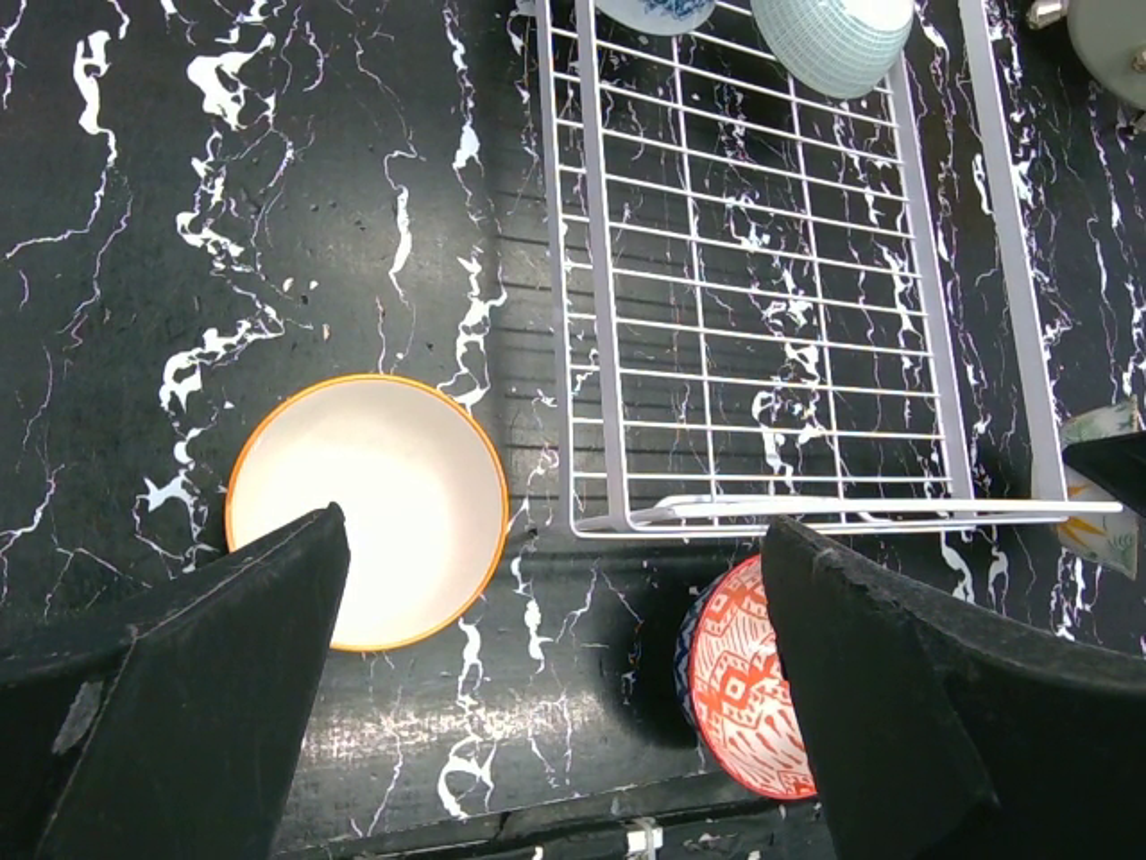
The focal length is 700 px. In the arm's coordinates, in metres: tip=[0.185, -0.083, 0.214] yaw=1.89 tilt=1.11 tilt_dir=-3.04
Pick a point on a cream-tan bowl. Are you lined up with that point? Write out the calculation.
Cream-tan bowl: pixel (384, 447)
Going straight down, the gripper lands at: (396, 548)
Offset right in the picture ≈ -0.007 m
Offset up in the picture ≈ 0.045 m
Picture right, in the arm's axes = (cos(yaw), sin(yaw)) = (cos(1.89), sin(1.89)) = (-0.314, 0.949)
Picture up, in the arm's axes = (-sin(yaw), cos(yaw)) = (-0.949, -0.314)
Move = offset right × picture right + offset up × picture up = -0.007 × (-0.314, 0.949) + 0.045 × (-0.949, -0.314) = (-0.041, -0.021) m
Target = tip + move = (0.185, -0.083) + (-0.041, -0.021) = (0.144, -0.104) m
Distance to move = √((-0.041)² + (-0.021)²) = 0.046 m
Lined up (within 0.02 m)? 0.046 ≥ 0.02, so no
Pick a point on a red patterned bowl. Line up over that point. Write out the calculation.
Red patterned bowl: pixel (738, 690)
Going straight down, the gripper lands at: (396, 548)
Offset right in the picture ≈ 0.191 m
Offset up in the picture ≈ -0.073 m
Picture right, in the arm's axes = (cos(yaw), sin(yaw)) = (cos(1.89), sin(1.89)) = (-0.314, 0.949)
Picture up, in the arm's axes = (-sin(yaw), cos(yaw)) = (-0.949, -0.314)
Move = offset right × picture right + offset up × picture up = 0.191 × (-0.314, 0.949) + (-0.073) × (-0.949, -0.314) = (0.009, 0.204) m
Target = tip + move = (0.185, -0.083) + (0.009, 0.204) = (0.194, 0.121) m
Distance to move = √(0.009² + 0.204²) = 0.204 m
Lined up before moving (within 0.02 m)? 0.204 ≥ 0.02, so no
